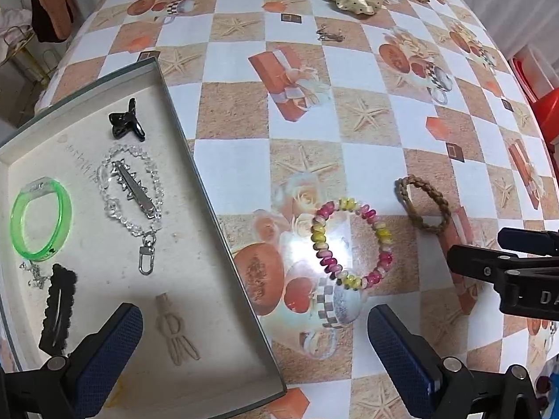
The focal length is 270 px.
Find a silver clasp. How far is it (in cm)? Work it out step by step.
Pixel: (149, 237)
Endpoints: (145, 275), (148, 231)
Size in the image = √((148 − 145)² + (275 − 231)²) = 44 px
Actual size ≈ 3.3 cm
Depth = focal length × actual size ÷ size in the image = 270 × 3.3 ÷ 44 = 20.2 cm
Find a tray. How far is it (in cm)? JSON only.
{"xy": [157, 397], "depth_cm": 17.3}
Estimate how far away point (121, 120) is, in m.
0.20
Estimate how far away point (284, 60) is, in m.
0.24
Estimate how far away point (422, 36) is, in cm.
26.8
